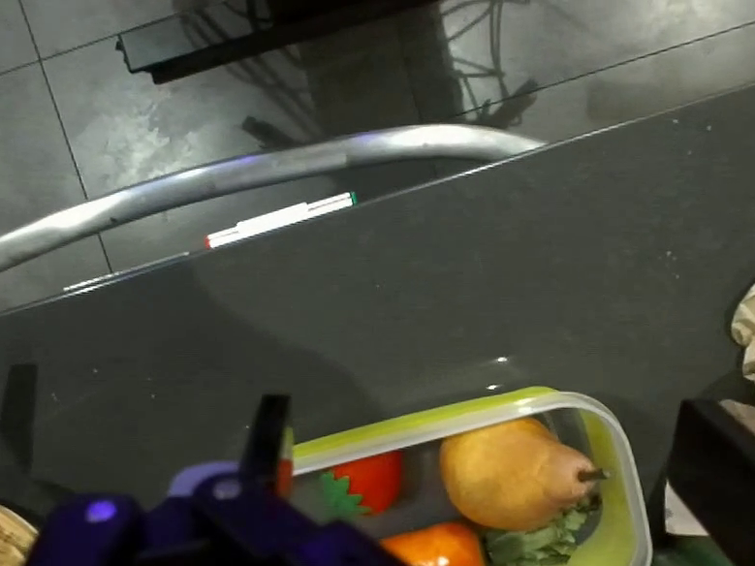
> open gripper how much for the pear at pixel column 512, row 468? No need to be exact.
Roughly 2 in.
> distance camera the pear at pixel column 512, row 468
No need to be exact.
Roughly 13 in.
